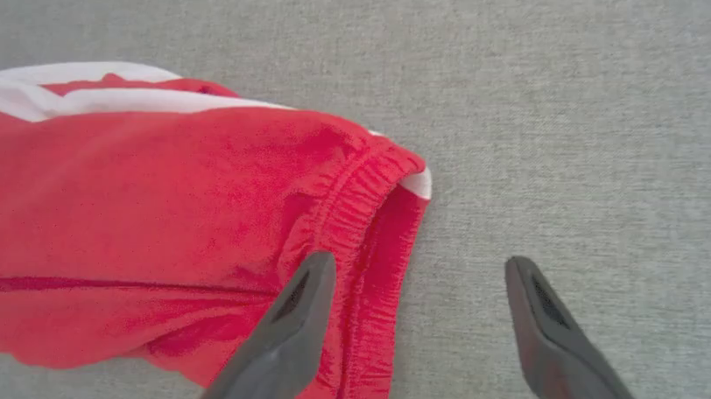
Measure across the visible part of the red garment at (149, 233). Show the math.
Real size ≈ 12.9 cm
Edges: (117, 356), (191, 79)
Size in the image = √((191 − 117)² + (356 − 79)²) = 287 px
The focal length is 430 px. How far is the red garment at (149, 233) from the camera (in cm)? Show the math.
Depth = focal length × real size ÷ size in the image = 430 × 12.9 ÷ 287 = 19.3 cm
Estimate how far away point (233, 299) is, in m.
0.18
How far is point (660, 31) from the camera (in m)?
0.16
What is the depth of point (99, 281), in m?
0.19
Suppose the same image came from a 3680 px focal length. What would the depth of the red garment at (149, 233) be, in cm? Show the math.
Depth = focal length × real size ÷ size in the image = 3680 × 12.9 ÷ 287 = 165.4 cm
